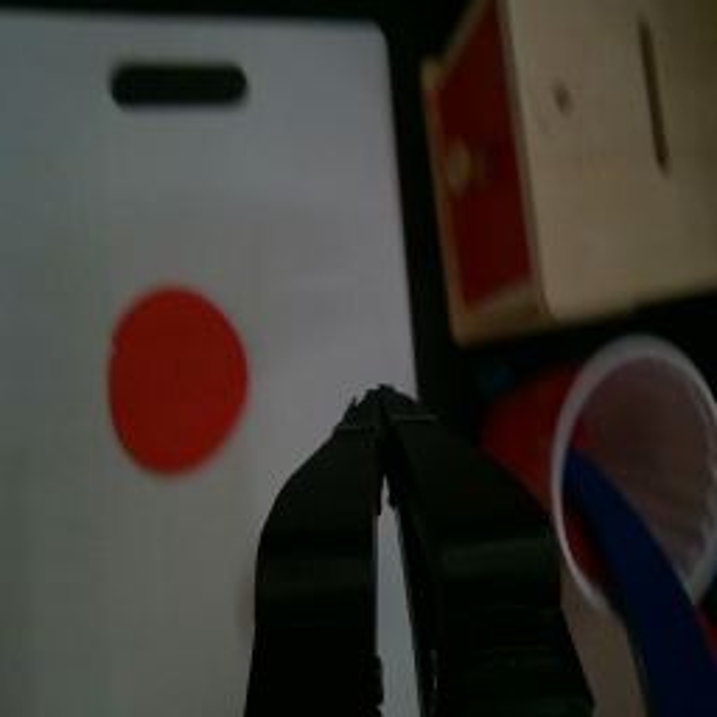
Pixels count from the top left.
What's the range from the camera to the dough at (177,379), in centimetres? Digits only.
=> 26.0
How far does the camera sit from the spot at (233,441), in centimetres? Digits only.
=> 26.7
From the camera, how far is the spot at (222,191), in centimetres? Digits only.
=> 27.1
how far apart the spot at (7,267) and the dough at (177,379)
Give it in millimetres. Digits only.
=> 102
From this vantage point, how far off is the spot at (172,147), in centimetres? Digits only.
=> 26.5
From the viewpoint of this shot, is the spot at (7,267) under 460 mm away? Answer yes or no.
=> yes
